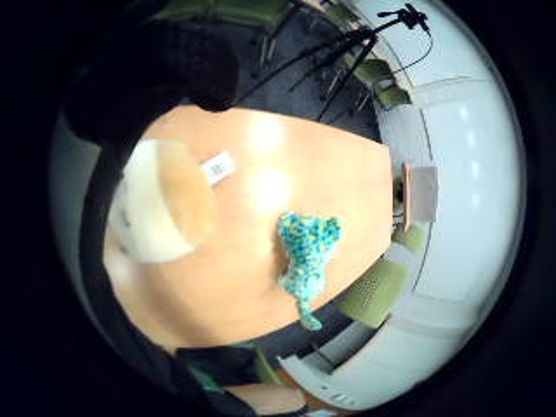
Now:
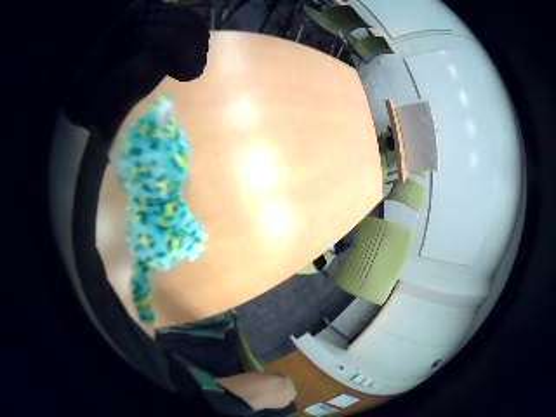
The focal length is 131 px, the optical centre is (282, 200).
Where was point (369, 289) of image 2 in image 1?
[366, 316]
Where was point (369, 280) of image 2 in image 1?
[367, 309]
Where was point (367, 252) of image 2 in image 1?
[368, 286]
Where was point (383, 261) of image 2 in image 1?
[380, 294]
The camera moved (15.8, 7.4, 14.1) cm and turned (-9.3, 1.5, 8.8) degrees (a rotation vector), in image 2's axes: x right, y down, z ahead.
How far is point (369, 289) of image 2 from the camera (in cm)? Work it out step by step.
In image 1: (366, 316)
Lens distortion: too large to triangulate
Depth ≈ 53.9 cm
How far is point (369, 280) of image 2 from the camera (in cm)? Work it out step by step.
In image 1: (367, 309)
Lens distortion: too large to triangulate
Depth ≈ 56.5 cm
